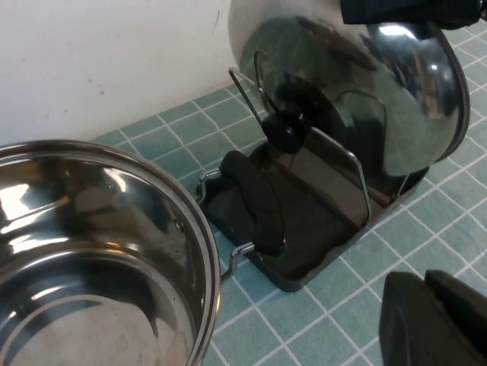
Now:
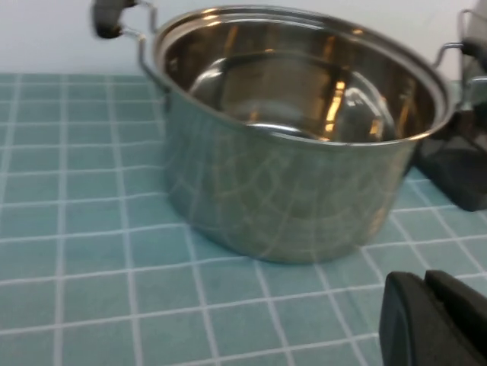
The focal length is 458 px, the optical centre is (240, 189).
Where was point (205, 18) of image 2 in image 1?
out of view
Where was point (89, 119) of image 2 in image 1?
out of view
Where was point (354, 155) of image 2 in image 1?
out of view
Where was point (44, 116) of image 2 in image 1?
out of view
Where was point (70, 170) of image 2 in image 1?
out of view
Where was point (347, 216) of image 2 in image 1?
out of view
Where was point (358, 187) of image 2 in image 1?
out of view
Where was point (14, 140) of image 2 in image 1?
out of view
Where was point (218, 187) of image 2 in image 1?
out of view
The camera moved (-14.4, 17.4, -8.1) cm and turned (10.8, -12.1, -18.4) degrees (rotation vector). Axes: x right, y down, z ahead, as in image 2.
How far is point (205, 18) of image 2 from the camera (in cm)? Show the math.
Same point in image 1: out of view, so can't triangulate
Depth ≈ 43.7 cm
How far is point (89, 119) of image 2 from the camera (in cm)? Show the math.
Same point in image 1: out of view, so can't triangulate
Depth ≈ 51.8 cm
